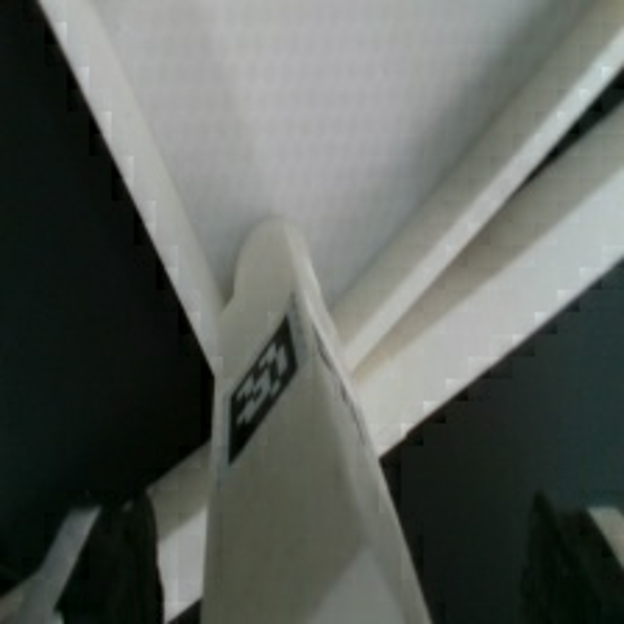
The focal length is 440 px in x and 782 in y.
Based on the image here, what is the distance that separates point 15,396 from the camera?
0.590 feet

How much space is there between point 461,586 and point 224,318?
0.155 metres

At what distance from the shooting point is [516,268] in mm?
174

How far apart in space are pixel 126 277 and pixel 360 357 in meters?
0.096

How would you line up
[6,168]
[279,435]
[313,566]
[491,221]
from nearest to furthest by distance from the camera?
[313,566] → [279,435] → [6,168] → [491,221]

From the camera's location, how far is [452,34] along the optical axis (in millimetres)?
177

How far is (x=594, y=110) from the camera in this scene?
0.190 m

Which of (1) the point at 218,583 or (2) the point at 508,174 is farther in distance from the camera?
(2) the point at 508,174

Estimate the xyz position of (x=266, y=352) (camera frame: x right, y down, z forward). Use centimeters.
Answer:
(-1.3, 0.7, 11.5)

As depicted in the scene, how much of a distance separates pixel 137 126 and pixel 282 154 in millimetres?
54

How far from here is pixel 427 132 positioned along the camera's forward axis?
0.602ft

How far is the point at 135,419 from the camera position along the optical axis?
0.190 metres

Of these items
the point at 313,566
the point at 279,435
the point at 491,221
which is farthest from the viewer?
the point at 491,221

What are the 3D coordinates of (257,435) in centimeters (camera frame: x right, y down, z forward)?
(-1.3, 1.6, 9.5)

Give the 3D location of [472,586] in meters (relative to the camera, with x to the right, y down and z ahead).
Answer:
(0.083, 0.083, 0.234)

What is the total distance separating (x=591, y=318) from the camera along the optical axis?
0.702ft

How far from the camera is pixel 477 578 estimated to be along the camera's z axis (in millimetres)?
234

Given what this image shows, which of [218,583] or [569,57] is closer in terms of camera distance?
[218,583]

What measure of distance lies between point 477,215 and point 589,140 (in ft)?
0.204

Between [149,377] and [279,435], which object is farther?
[149,377]

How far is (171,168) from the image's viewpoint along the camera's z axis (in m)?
0.171

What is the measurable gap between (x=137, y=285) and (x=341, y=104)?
9.2 cm

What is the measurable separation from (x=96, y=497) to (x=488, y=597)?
0.651 ft
